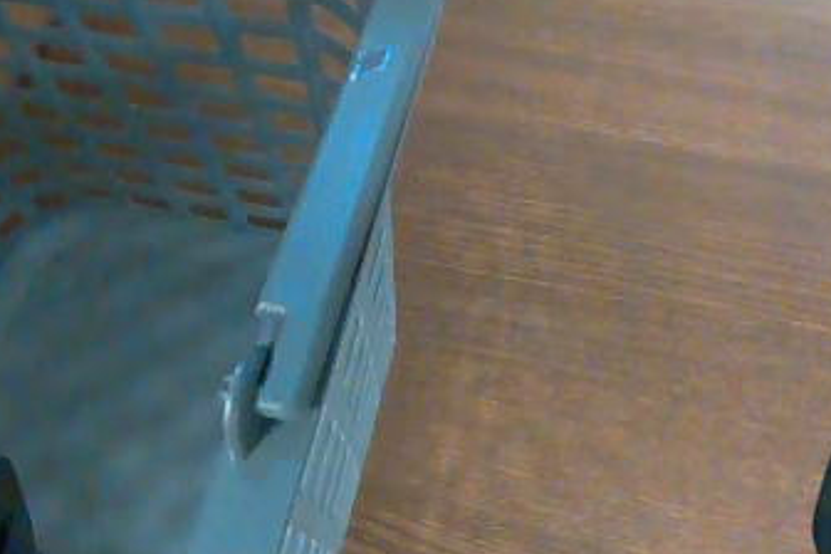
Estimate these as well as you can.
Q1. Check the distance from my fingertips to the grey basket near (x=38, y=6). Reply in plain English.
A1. The grey basket lies roughly 0.315m from the fingertips.

